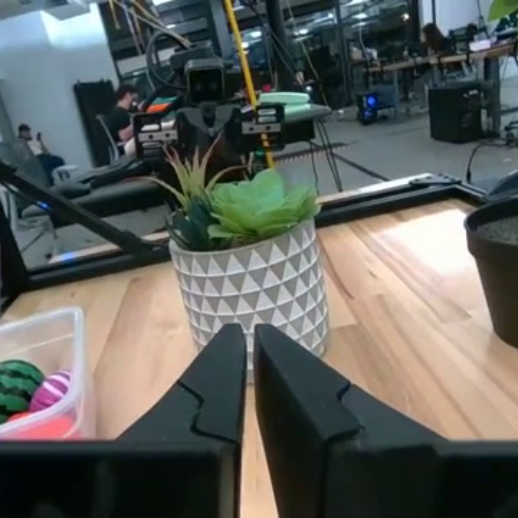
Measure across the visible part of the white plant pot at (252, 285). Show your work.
Physical size: about 12.3 cm
Edges: (186, 309), (324, 288)
Size in the image = sqrt((324 - 186)^2 + (309 - 288)^2) = 140 px
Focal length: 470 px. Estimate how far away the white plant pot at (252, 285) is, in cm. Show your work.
Depth = focal length * physical size / size in the image = 470 * 12.3 / 140 = 41.3 cm
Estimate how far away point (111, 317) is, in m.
0.620
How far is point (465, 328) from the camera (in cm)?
41.3
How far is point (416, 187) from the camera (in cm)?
80.5
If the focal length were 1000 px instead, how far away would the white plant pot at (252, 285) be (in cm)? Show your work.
Depth = focal length * physical size / size in the image = 1000 * 12.3 / 140 = 87.9 cm
